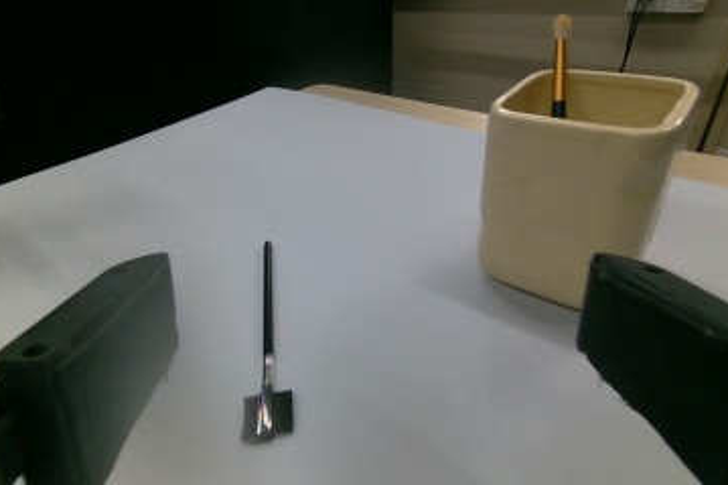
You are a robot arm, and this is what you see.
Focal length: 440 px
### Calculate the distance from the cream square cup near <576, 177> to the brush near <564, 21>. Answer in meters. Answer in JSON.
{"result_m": 0.108}

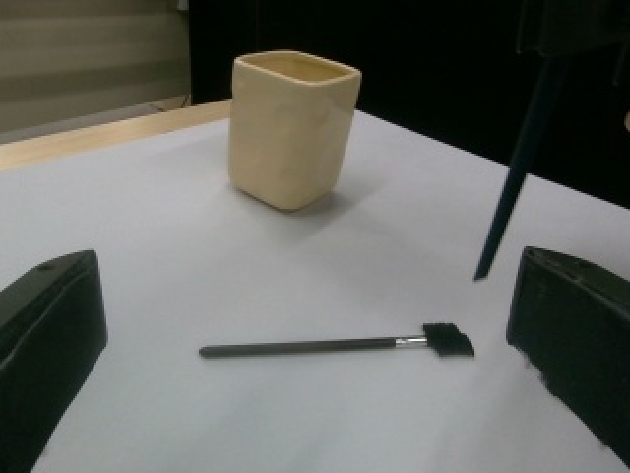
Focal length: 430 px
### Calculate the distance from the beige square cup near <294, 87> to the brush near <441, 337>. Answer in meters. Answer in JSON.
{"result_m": 0.191}

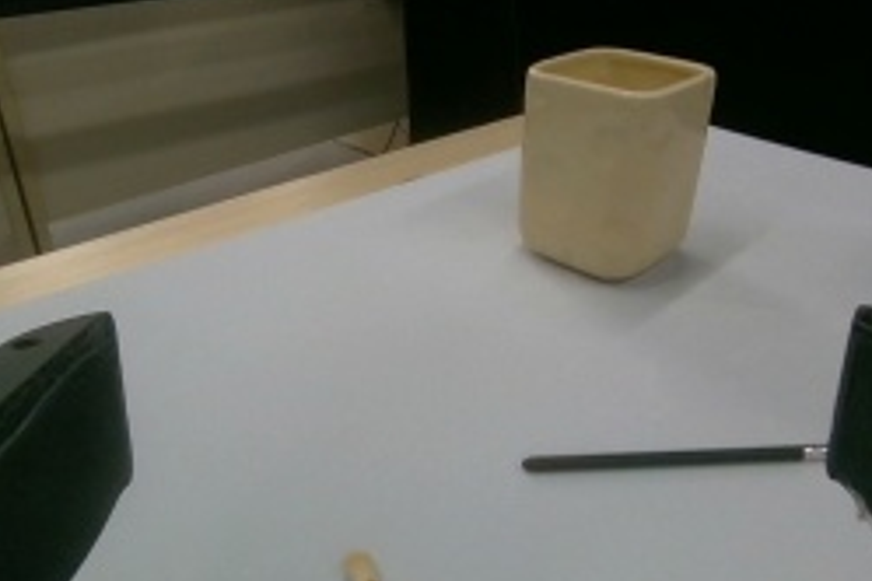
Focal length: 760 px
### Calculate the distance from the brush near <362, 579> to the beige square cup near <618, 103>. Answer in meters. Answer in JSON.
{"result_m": 0.255}

